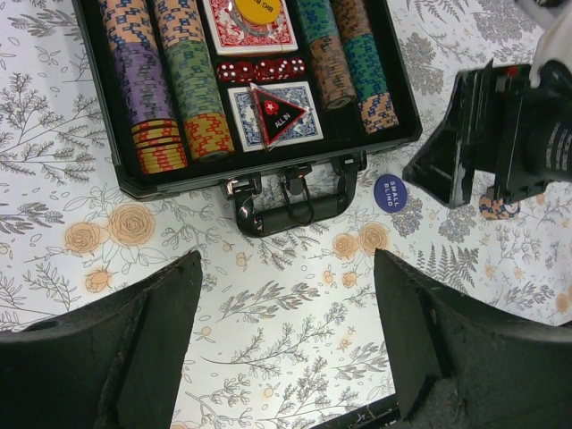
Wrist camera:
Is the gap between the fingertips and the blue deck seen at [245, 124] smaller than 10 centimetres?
no
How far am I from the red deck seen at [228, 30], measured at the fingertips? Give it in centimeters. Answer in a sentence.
The separation between the fingertips and the red deck seen at [228, 30] measures 29.1 centimetres.
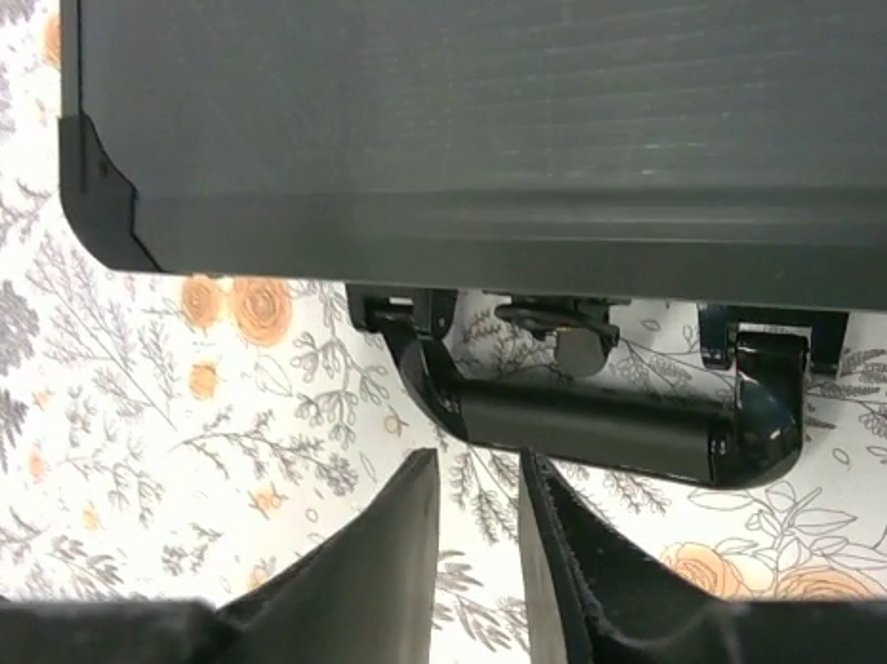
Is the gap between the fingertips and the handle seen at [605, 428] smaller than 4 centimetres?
no
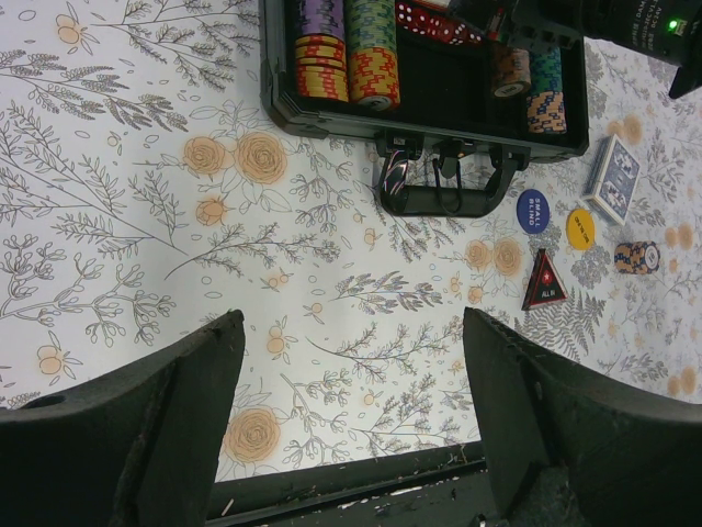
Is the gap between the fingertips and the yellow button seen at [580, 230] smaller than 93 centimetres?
yes
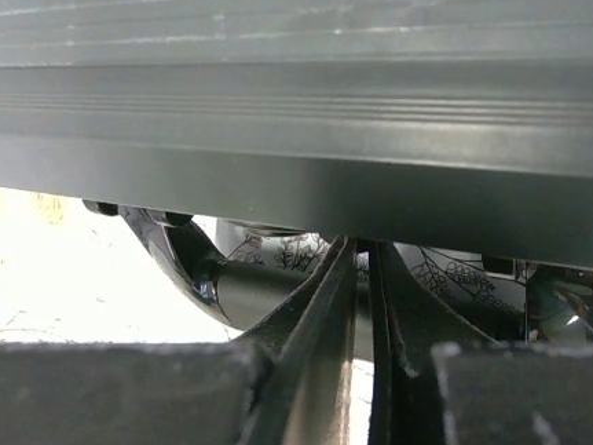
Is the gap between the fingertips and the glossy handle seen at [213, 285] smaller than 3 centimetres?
no
